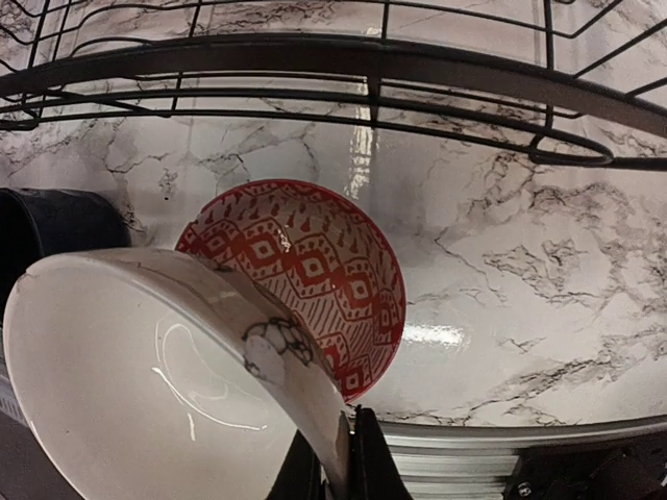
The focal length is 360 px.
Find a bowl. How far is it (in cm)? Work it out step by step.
Position in the image: (302, 242)
Endpoints: (226, 191), (398, 345)
Span in pixels = √((398 - 226)² + (345 - 191)²) = 231 px
Actual span ≈ 10.5 cm
Distance from the camera = focal length · actual span / span in pixels = 360 · 10.5 / 231 = 16.4 cm
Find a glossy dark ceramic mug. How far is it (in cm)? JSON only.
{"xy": [45, 223], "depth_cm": 15.1}
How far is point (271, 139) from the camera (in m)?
0.208
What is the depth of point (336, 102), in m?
0.201
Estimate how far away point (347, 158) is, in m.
0.204
